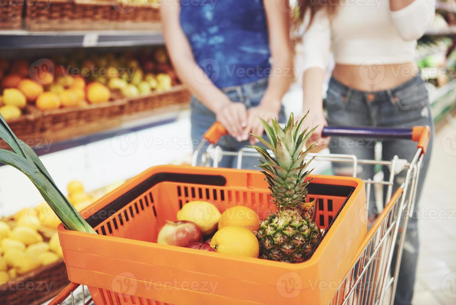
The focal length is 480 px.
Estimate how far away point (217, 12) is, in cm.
133.5
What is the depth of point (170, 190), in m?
1.056
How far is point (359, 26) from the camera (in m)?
1.308
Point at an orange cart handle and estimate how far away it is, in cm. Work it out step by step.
Pixel: (354, 132)
Edges: (206, 132), (429, 134)
Apparent size = sqrt((429 - 206)^2 + (134 - 132)^2) = 223 px
Real size: about 48.3 cm
Distance = focal length * real size / apparent size = 480 * 48.3 / 223 = 104.0 cm
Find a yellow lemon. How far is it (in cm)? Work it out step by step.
Pixel: (236, 241)
Edges: (212, 237), (259, 246)
Apparent size = sqrt((259 - 212)^2 + (246 - 237)^2) = 48 px
Real size: about 8.4 cm
Distance = focal length * real size / apparent size = 480 * 8.4 / 48 = 84.0 cm
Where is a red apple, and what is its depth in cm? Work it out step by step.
Pixel: (179, 233)
Edges: (158, 235), (201, 232)
Apparent size = sqrt((201 - 158)^2 + (235 - 232)^2) = 43 px
Real size: about 8.2 cm
Distance = focal length * real size / apparent size = 480 * 8.2 / 43 = 91.5 cm
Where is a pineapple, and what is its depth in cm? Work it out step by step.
Pixel: (287, 194)
Edges: (288, 261), (291, 113)
Apparent size = sqrt((291 - 288)^2 + (261 - 113)^2) = 148 px
Real size: about 26.4 cm
Distance = focal length * real size / apparent size = 480 * 26.4 / 148 = 85.6 cm
